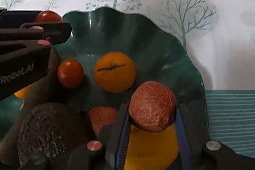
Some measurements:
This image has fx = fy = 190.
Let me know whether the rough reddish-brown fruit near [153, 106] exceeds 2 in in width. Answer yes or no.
No
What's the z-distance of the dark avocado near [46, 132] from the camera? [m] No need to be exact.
0.11 m
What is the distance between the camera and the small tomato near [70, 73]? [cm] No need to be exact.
17 cm
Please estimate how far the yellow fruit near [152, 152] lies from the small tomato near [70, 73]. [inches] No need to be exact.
4 in
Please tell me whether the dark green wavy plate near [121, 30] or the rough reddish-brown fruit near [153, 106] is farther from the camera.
The dark green wavy plate
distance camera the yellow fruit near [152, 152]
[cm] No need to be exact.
12 cm
